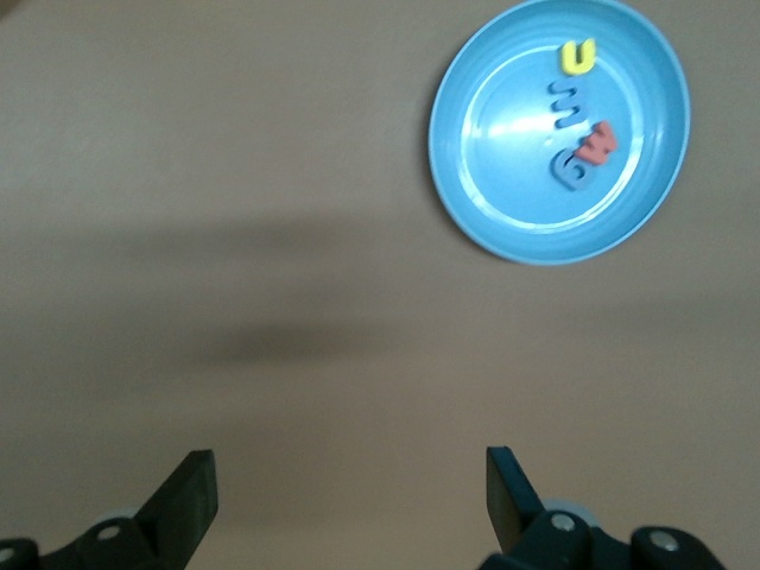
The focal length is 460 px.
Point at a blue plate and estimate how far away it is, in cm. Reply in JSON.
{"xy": [466, 178], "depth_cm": 37.3}
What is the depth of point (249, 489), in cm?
45.1
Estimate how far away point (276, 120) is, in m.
0.370
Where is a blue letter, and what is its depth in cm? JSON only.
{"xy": [570, 173], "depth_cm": 37.0}
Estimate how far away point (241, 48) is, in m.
0.358
